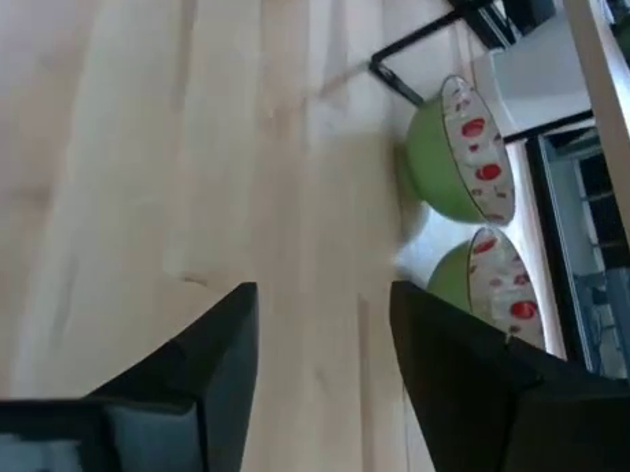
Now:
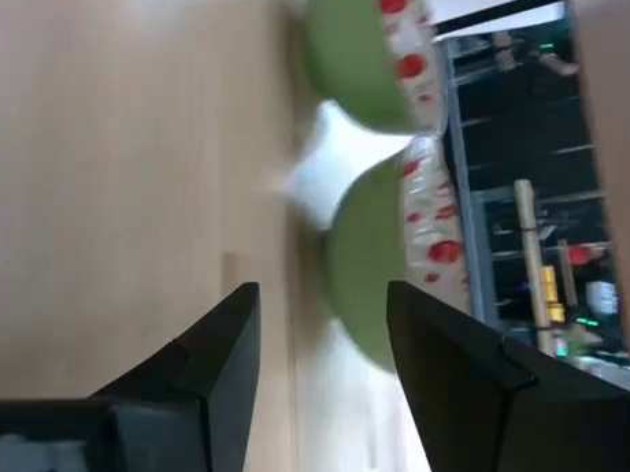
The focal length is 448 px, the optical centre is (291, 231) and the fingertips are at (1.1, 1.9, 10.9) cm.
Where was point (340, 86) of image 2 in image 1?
[430, 193]
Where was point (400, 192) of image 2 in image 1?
[479, 262]
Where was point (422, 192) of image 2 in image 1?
[500, 263]
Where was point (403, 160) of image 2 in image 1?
[477, 239]
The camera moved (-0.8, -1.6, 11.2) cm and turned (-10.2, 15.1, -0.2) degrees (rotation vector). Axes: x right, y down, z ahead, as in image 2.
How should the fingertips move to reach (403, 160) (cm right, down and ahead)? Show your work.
Same point in image 1: (477, 239)
Lens distortion: small
Corrected for the turn = (477, 239) rotated by (10.2, -15.1, 0.2) degrees = (351, 161)
Disparity in x = 351 - 403 = -52 px
Pixels from centre = 351 - 291 = 60 px
Depth = (focal length * move right - pixels from centre * move ahead) / disparity = (448 * (-0.8) - 60 * 11.2) / (-52) = (-358.4 - 672) / (-52) = -1030.4 / (-52) = 19.8 cm
Right of the camera = (x - centre x) * depth / focal length = (403 - 291) * 19.8 / 448 = 5.0 cm
Down from the camera = (y - centre y) * depth / focal length = (160 - 231) * 19.8 / 448 = -3.1 cm
Offset = (right, down, depth) - fingertips = (5.0, -3.1, 19.8) - (1.1, 1.9, 10.9) = (3.9, -5.0, 8.9) cm
If I closed now, would that point be between the fingertips? no
